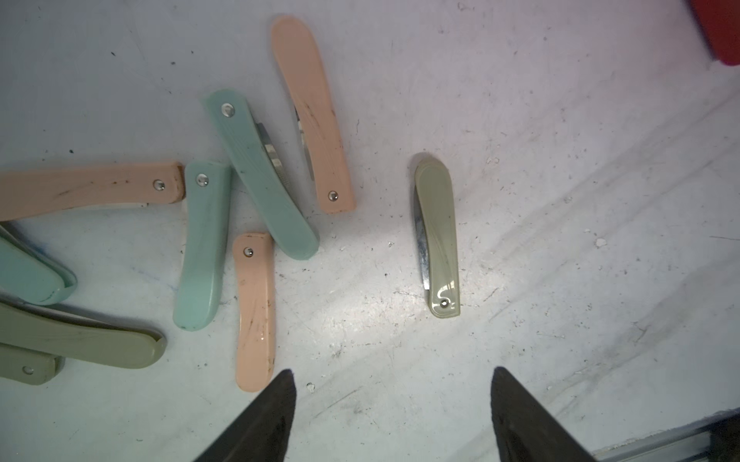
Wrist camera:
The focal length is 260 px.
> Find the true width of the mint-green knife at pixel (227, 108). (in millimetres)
19 mm
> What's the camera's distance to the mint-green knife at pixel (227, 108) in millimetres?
138 mm
